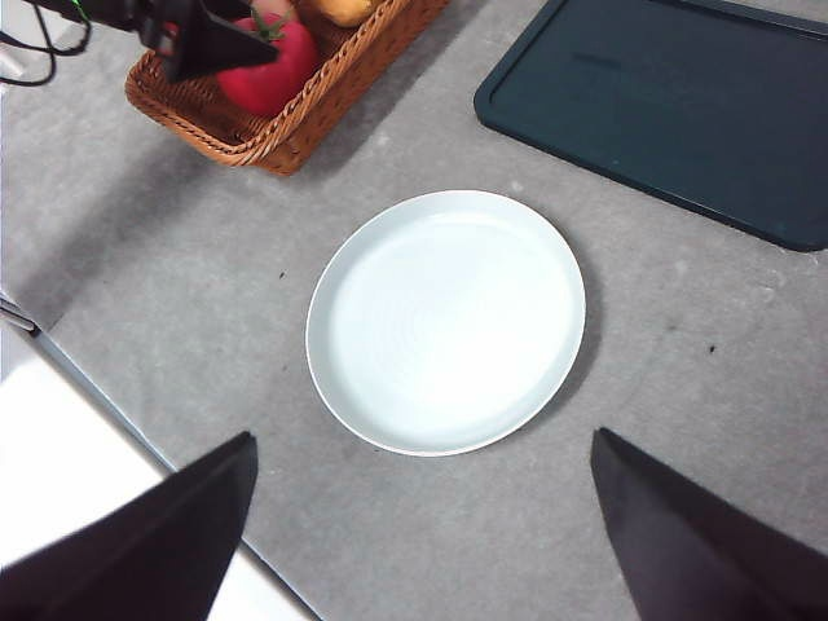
Q: Measure how far the plate at x=446, y=322 is from the gripper's fingertips. (Unit: inches) A rough figure will do.
A: Approximately 10 in.
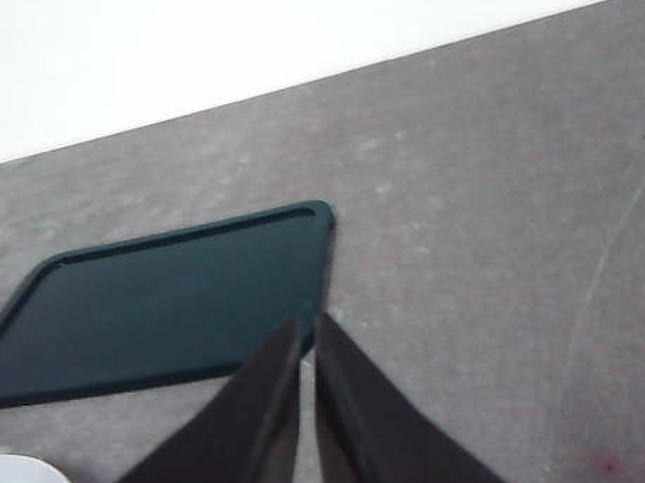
Q: Measure how far the dark tray at x=152, y=304 is from the gripper's fingertips. (Unit: inches) A rough figure will do.
A: Approximately 14 in.
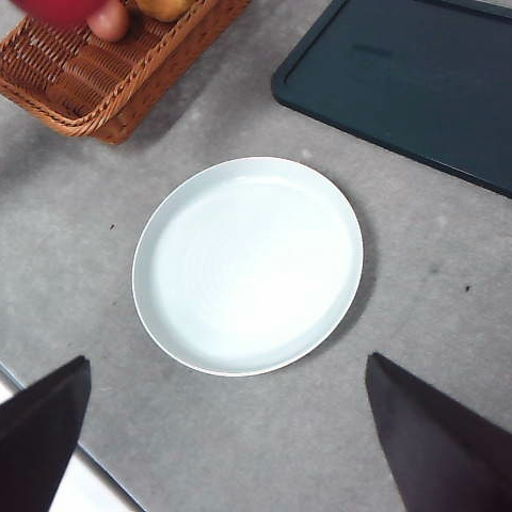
Q: Measure how far the plate at x=248, y=265 is from the gripper's fingertips. (Unit: inches) A rough figure will do.
A: Approximately 10 in.
